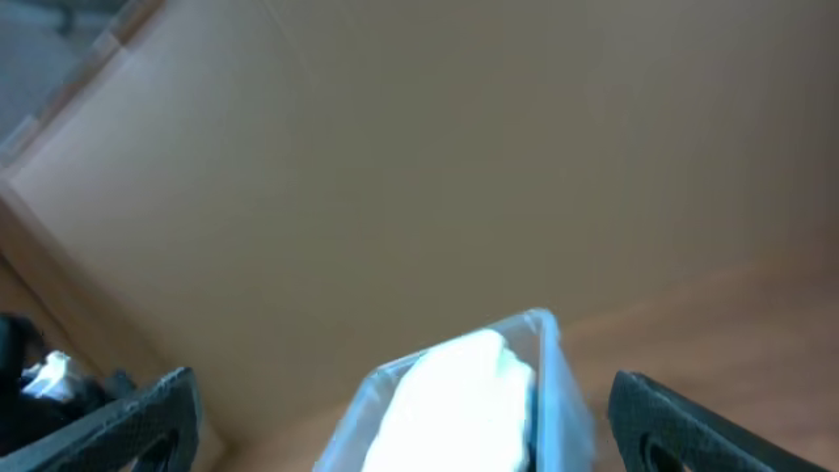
depth reading for the container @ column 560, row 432 (m) = 0.342
lateral correction for the container = right
wrist image vertical delta from the tool axis to the container (m; use signs: + is down) = +0.216
